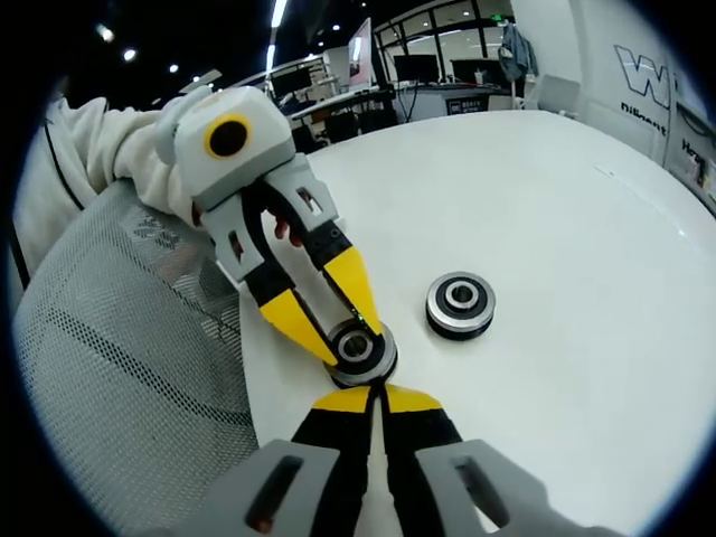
The scene depth at the surface at (356, 199) is 28 cm.
The surface at (295, 386) and the surface at (412, 262) differ in depth, and the closer of them is the surface at (295, 386).
Comparing the surface at (527, 197) with the surface at (439, 171), the nearer to the camera is the surface at (527, 197).
